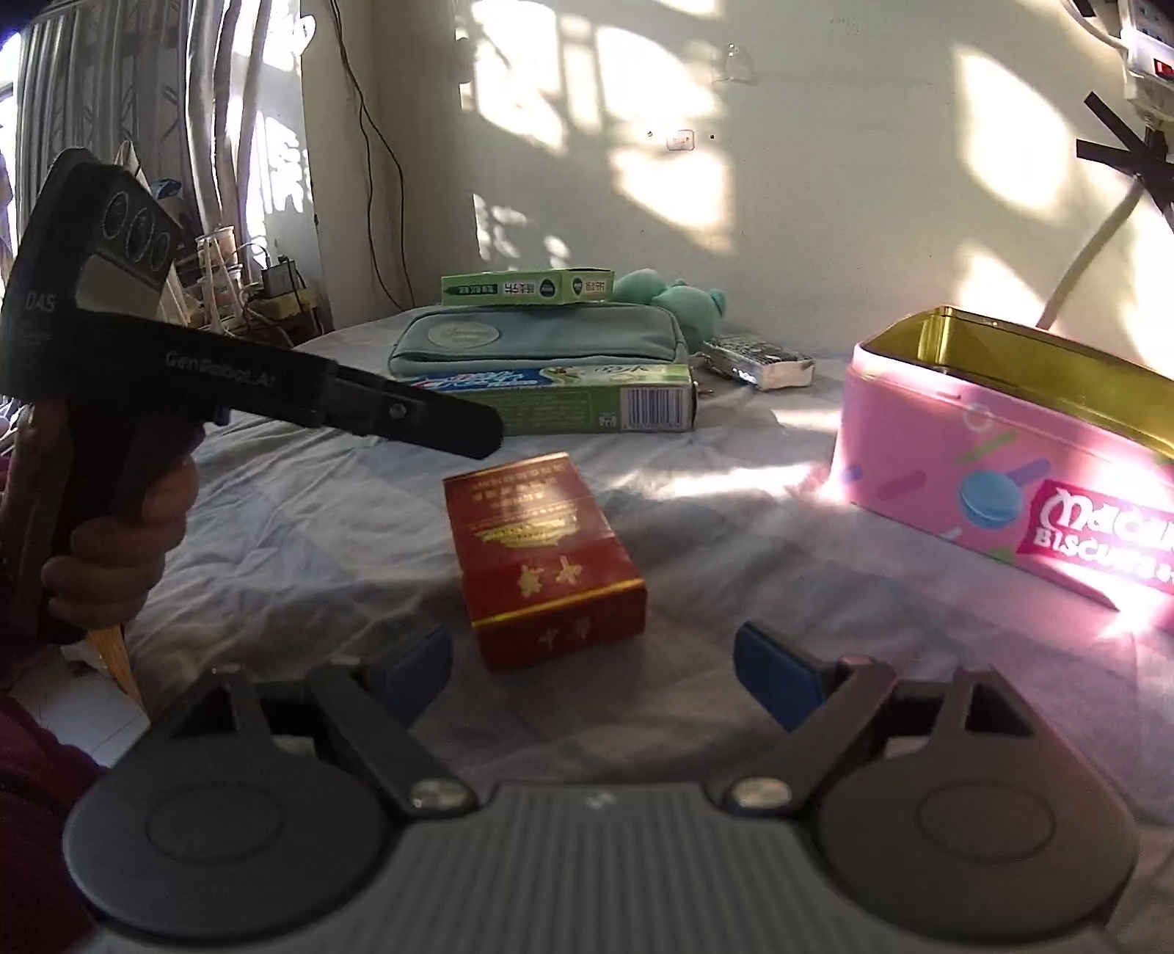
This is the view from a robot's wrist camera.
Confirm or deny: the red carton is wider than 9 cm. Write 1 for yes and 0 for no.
0
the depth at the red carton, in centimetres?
about 17.3 cm
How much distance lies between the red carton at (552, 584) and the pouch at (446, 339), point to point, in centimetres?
about 29.9 cm
